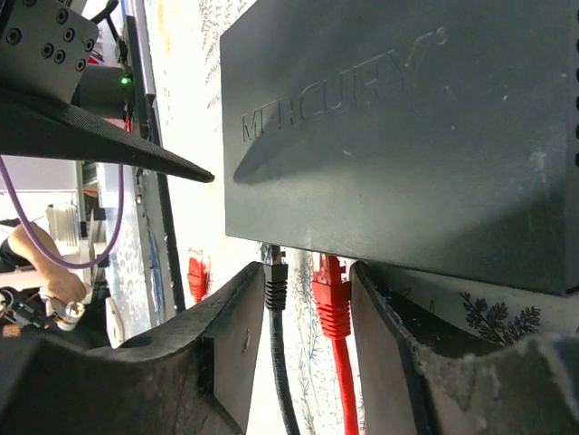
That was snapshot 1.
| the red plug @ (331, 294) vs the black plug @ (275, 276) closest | red plug |
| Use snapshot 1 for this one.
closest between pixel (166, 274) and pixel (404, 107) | pixel (404, 107) |
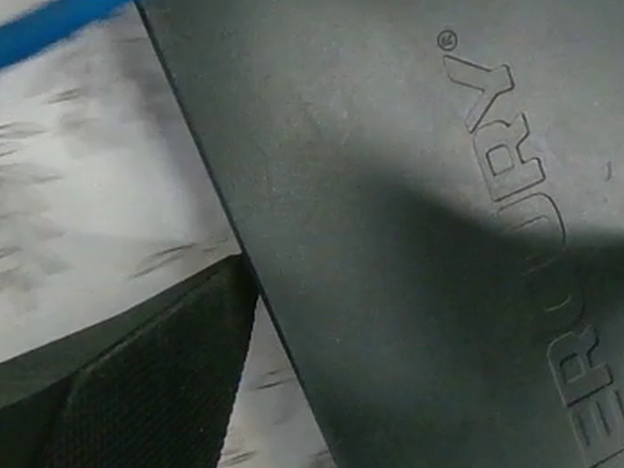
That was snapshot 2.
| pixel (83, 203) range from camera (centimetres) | 15.4 |
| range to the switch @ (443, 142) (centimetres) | 13.4 |
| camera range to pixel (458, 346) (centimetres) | 14.0 |
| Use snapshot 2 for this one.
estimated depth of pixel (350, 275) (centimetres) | 13.7 |
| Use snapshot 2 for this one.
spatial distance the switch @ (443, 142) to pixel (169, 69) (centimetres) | 4.6 |
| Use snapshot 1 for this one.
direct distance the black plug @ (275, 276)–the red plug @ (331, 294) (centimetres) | 4.2 |
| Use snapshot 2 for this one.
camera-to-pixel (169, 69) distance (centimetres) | 12.8 |
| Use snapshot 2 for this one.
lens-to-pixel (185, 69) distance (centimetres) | 12.8 |
